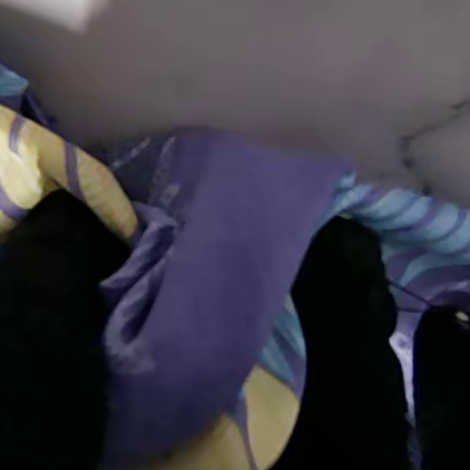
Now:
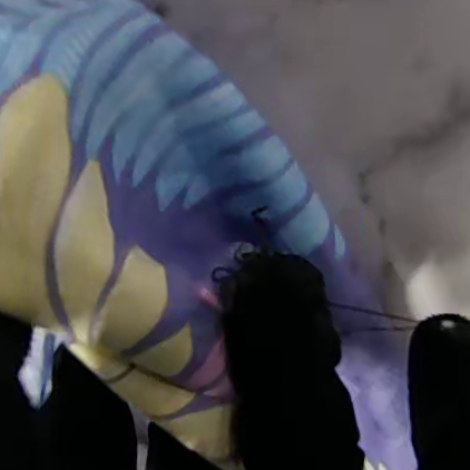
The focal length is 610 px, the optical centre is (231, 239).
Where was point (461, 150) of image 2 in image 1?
out of view
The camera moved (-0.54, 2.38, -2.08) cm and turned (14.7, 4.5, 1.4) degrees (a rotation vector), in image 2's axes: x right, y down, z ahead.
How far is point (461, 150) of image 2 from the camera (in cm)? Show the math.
In image 1: out of view, so can't triangulate
Depth by eye ≈ 12.3 cm
